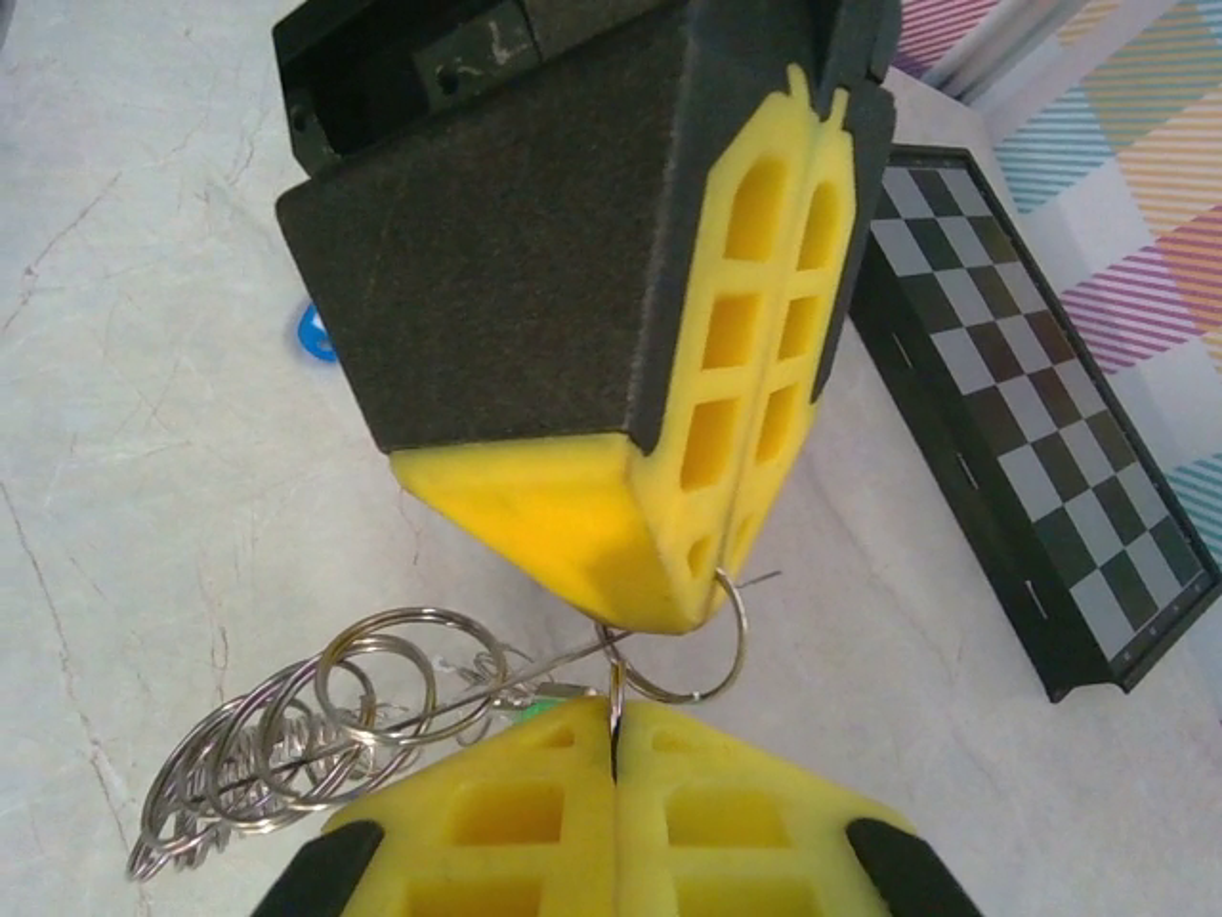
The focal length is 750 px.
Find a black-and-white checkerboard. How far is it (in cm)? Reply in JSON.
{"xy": [1117, 545], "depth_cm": 44.4}
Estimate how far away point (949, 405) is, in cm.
43.1
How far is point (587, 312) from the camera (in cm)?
6.5
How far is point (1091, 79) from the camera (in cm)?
64.5
